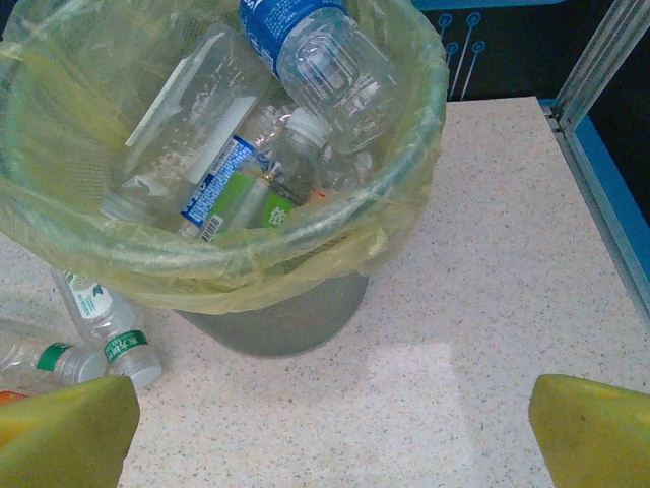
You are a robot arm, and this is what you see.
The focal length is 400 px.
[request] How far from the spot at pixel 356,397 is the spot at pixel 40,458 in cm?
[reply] 36.8cm
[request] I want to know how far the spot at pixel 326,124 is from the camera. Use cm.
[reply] 27.0cm
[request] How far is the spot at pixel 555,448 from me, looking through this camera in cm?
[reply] 8.5cm
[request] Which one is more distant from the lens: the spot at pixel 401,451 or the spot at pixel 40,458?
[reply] the spot at pixel 401,451
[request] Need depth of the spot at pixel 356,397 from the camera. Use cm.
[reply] 40.4cm
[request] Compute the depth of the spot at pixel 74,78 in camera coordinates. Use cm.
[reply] 27.1cm
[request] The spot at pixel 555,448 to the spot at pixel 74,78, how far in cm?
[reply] 33.2cm
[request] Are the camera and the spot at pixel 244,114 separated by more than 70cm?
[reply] no
